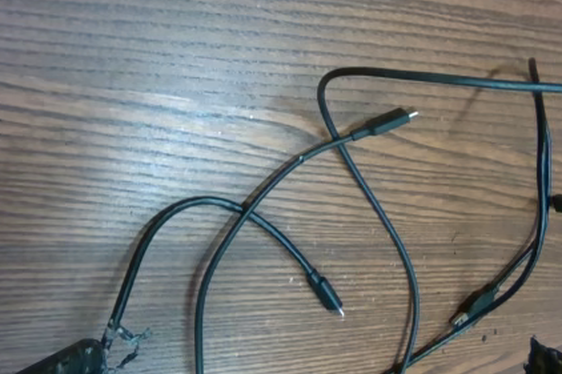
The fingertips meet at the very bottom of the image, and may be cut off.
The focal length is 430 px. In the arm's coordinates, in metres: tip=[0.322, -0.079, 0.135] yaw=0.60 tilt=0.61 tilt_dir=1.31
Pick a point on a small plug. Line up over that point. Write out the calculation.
Small plug: at (318, 285)
Where the gripper would land: (187, 256)
Offset right in the image ~ 0.075 m
Offset up in the image ~ -0.022 m
Image right, in the arm's axes = (cos(yaw), sin(yaw)) = (cos(0.60), sin(0.60)) = (0.825, 0.565)
Image up, in the arm's axes = (-sin(yaw), cos(yaw)) = (-0.565, 0.825)
Move = offset right * image right + offset up * image up = 0.075 * (0.825, 0.565) + (-0.022) * (-0.565, 0.825) = (0.074, 0.024) m
Target = tip + move = (0.322, -0.079) + (0.074, 0.024) = (0.396, -0.055) m
Length of the move = sqrt(0.074**2 + 0.024**2) = 0.078 m
Lined up before the move (within 0.02 m)? 0.078 >= 0.02, so no
